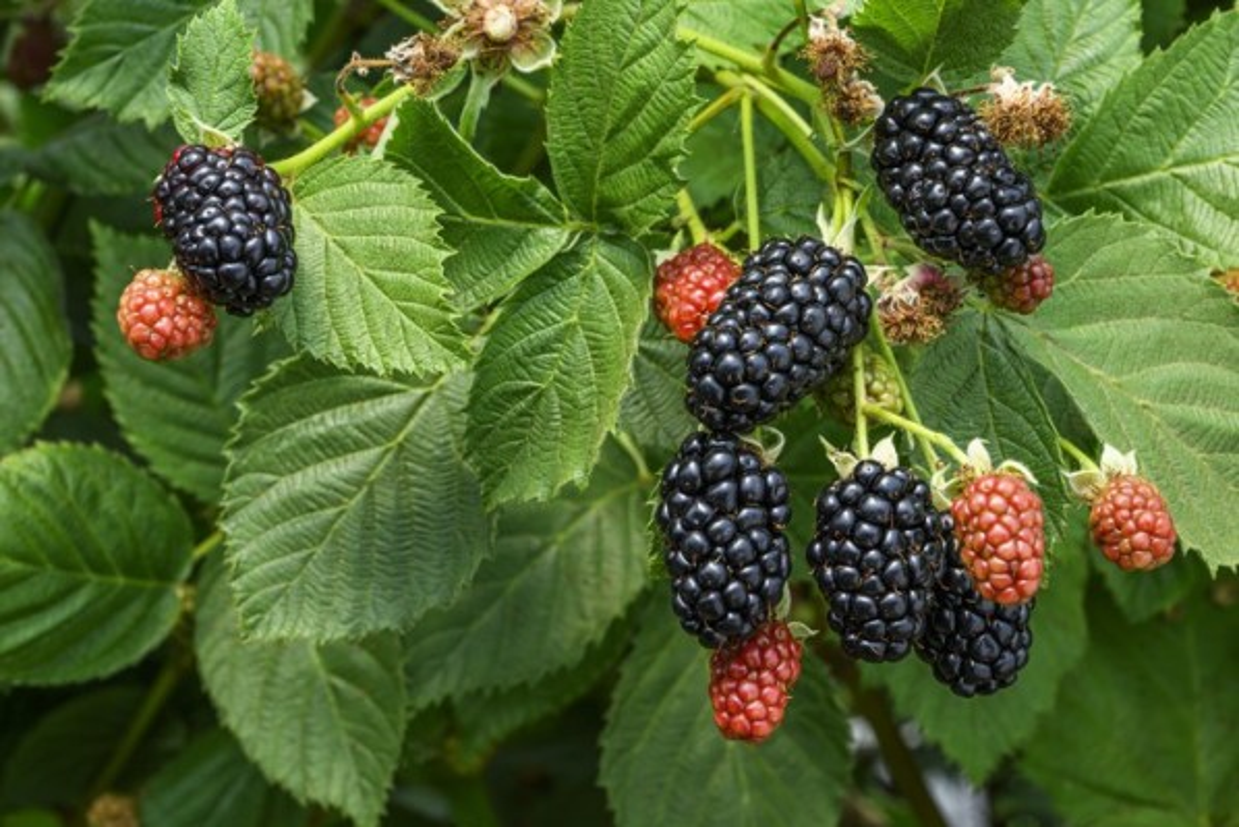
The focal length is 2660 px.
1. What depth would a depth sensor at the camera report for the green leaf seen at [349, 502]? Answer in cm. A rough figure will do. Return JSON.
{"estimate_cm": 41}
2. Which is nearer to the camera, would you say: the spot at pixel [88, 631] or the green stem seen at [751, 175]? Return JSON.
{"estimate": "green stem seen at [751, 175]"}
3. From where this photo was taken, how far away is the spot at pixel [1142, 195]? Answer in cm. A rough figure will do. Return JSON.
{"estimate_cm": 41}
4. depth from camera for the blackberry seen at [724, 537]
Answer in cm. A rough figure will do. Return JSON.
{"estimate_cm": 34}
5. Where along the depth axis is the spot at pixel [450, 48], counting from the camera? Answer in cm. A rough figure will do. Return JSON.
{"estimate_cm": 36}
